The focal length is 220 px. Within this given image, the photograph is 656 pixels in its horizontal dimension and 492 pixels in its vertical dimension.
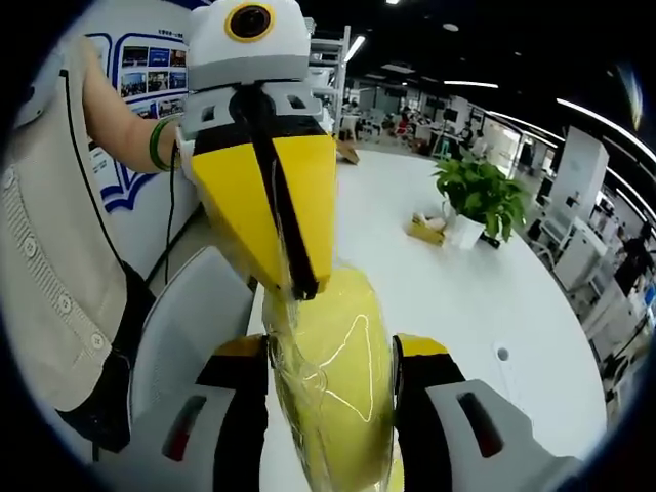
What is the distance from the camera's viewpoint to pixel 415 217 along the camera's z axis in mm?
698

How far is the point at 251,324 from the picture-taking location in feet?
1.375

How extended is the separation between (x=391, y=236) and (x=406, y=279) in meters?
0.200

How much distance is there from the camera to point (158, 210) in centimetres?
140.3

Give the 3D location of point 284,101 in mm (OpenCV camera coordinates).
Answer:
(-23, -71, 90)

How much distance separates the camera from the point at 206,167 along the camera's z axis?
5.7 centimetres

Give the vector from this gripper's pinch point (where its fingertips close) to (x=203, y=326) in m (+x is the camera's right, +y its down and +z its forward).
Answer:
(-0.247, 0.101, 0.206)

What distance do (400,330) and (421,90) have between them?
20.288 ft

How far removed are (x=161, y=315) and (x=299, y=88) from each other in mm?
361

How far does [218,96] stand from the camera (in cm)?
8.9

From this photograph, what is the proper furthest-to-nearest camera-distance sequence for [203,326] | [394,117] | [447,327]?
[394,117]
[447,327]
[203,326]

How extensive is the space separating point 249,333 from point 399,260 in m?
0.452

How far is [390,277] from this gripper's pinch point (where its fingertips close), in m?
0.463

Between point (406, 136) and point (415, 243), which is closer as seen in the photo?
point (415, 243)

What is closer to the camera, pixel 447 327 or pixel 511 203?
pixel 447 327

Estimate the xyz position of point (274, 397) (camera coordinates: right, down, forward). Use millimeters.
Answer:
(-98, 273, 303)

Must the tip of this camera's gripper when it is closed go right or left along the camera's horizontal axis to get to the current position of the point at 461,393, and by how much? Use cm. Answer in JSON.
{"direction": "right", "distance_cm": 3.4}

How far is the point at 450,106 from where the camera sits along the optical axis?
4186mm

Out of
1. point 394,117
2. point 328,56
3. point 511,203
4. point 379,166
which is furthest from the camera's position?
point 394,117

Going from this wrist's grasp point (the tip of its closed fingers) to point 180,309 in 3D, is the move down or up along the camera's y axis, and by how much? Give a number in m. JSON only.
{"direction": "down", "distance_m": 0.059}

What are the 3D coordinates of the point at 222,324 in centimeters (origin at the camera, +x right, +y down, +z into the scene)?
(-21.6, 16.6, 37.9)

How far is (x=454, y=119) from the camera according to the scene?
14.124ft

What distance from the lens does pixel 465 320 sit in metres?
0.448

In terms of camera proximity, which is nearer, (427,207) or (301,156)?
(301,156)

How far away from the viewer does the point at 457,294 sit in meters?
0.517

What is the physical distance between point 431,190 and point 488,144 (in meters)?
5.261

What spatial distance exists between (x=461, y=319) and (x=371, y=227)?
0.434 m
